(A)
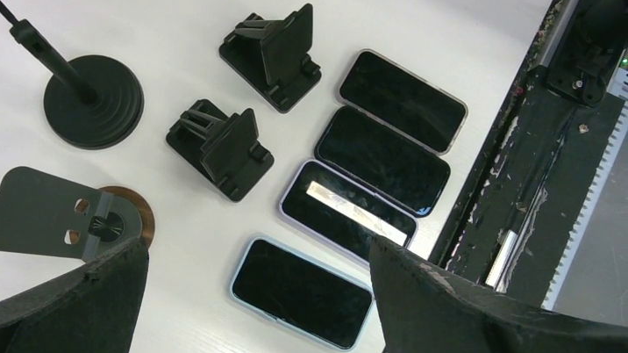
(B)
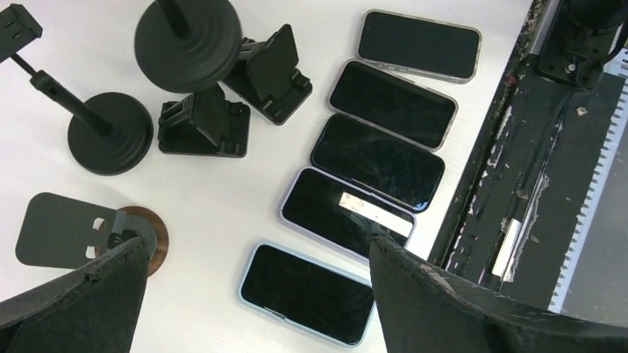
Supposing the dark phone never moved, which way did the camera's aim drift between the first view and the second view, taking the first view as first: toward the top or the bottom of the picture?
The top.
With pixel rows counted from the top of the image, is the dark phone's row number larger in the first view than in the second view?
No.
